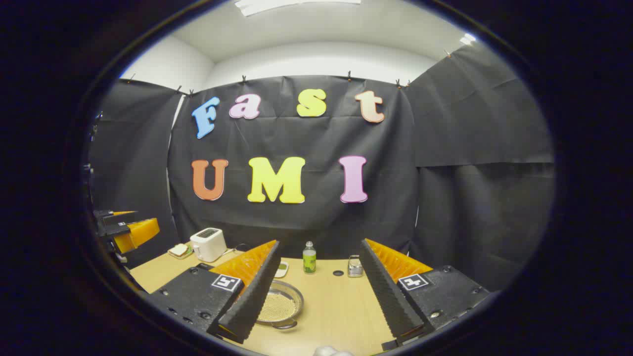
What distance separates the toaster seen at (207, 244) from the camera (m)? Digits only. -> 0.631
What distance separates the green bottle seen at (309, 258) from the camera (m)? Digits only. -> 0.649
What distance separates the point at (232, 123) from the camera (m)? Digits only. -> 0.894
